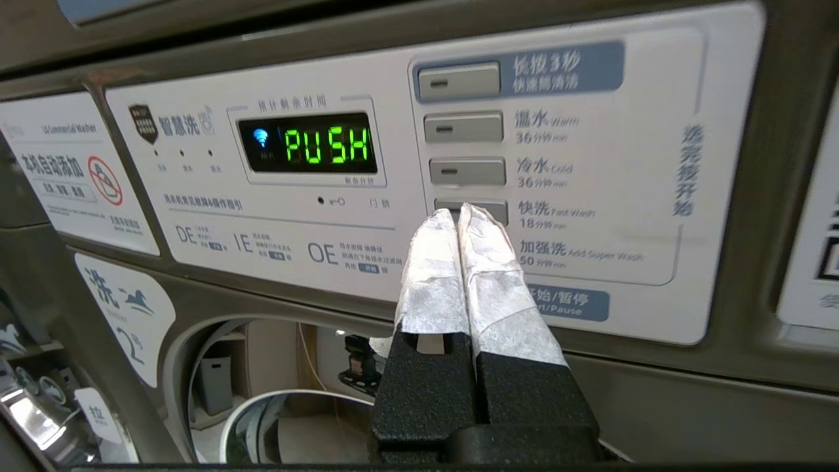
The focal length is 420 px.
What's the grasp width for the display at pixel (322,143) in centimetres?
Something like 2.6 cm.
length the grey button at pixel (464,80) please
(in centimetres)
It comes to about 3.0 cm.
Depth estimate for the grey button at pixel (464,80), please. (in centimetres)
It's about 14.6 cm away.
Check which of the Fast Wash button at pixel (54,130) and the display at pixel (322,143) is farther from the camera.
The more distant is the Fast Wash button.
